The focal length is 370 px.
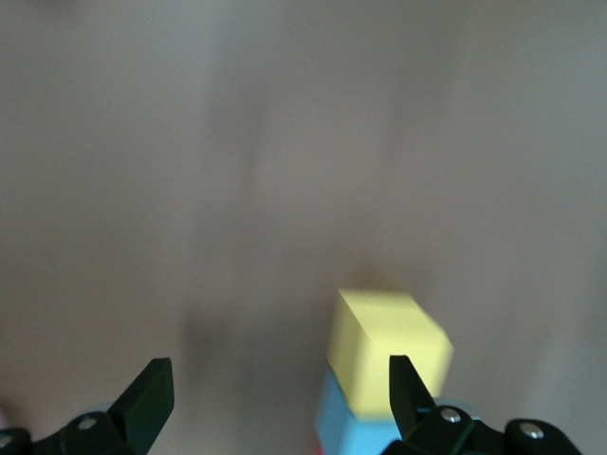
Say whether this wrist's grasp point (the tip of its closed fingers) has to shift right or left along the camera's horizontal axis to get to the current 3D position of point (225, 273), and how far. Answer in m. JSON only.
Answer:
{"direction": "left", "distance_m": 0.048}

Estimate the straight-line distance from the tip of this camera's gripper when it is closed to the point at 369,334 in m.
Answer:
0.09

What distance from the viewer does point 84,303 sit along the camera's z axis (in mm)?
258

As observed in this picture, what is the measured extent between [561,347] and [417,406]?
1.029ft

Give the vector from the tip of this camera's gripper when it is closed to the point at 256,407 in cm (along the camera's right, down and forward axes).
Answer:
(-3.0, 8.9, 14.1)

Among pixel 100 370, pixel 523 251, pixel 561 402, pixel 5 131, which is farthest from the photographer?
pixel 561 402

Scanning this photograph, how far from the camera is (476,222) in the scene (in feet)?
0.97

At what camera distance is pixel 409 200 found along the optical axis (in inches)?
11.04

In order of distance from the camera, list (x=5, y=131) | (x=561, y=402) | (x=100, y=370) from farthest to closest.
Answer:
(x=561, y=402) > (x=100, y=370) > (x=5, y=131)

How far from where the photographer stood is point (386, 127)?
0.26 m

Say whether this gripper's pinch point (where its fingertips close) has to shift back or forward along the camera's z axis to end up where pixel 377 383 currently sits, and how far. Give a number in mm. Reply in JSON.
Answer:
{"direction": "forward", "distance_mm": 77}

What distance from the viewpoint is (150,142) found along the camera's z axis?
0.787ft

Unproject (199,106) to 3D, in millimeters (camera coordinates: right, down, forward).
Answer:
(-70, -80, 240)

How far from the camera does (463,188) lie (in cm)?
28.5

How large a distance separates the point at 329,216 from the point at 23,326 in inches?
9.07

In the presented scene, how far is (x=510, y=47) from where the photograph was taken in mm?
263

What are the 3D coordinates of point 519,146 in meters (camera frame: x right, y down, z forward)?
(0.166, -0.064, 0.284)

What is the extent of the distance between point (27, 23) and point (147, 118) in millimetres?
81

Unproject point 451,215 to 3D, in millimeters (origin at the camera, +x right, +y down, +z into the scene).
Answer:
(115, -11, 289)

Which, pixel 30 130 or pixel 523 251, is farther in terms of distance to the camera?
pixel 523 251

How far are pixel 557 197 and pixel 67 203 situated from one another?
0.37 meters

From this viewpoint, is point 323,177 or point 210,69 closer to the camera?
point 210,69

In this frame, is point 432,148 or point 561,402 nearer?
point 432,148

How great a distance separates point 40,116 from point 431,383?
1.001 feet

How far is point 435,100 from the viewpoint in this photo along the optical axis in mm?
264

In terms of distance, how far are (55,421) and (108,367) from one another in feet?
0.20

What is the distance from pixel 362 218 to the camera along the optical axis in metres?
0.28
